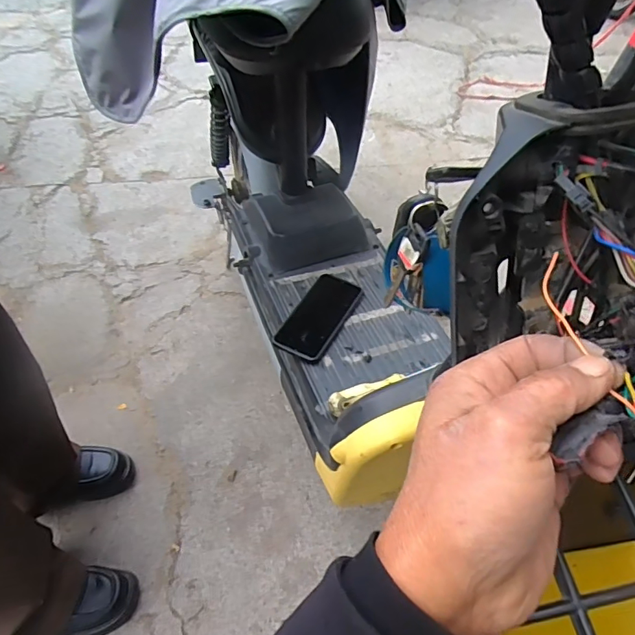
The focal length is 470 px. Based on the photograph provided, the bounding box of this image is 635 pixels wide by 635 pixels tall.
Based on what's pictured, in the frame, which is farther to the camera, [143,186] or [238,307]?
[143,186]

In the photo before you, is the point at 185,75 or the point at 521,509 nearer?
the point at 521,509

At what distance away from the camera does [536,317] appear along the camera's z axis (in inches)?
11.88

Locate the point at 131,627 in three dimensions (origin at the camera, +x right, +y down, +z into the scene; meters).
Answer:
(-0.288, 0.481, 0.735)

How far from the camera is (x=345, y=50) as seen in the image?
2.119ft

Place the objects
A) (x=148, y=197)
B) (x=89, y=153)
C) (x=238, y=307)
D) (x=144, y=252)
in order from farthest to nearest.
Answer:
(x=89, y=153) → (x=148, y=197) → (x=144, y=252) → (x=238, y=307)

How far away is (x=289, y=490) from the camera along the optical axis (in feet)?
2.90

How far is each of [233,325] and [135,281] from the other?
0.33 metres

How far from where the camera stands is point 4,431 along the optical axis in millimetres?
595

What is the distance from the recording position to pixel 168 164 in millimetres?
1617

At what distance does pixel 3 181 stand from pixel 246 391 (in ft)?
3.87

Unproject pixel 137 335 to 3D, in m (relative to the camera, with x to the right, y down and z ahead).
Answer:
(-0.419, 0.041, 1.100)

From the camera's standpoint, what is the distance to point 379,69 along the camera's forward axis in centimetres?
213.2

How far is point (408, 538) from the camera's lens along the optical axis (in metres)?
0.18

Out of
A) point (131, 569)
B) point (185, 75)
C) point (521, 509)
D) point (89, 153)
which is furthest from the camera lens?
point (185, 75)

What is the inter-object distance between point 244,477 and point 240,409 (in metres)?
0.15

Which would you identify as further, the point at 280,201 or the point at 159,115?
the point at 159,115

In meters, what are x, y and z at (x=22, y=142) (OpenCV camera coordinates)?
(-1.076, -0.637, 1.729)

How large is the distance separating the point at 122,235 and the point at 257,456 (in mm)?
802

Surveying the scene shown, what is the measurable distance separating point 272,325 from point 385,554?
0.59m

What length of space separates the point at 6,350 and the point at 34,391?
81mm

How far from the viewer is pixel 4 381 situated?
58.0 cm

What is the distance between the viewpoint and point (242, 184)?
112.1cm
